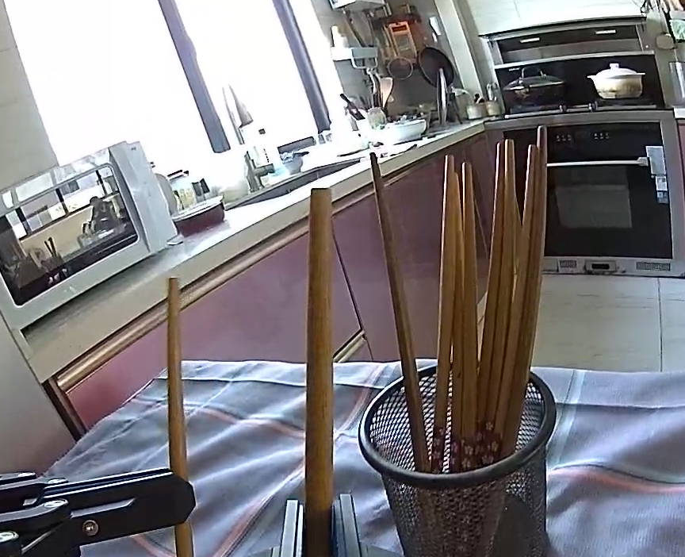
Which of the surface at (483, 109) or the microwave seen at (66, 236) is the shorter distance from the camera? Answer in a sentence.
Between the surface at (483, 109) and the microwave seen at (66, 236), the one that comes first in depth is the microwave seen at (66, 236).

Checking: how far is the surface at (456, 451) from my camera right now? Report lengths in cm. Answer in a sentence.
Measured from the camera, the surface at (456, 451) is 22 cm away.

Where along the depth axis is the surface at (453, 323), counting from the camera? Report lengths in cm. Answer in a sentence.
Judging by eye, the surface at (453, 323) is 24 cm from the camera.

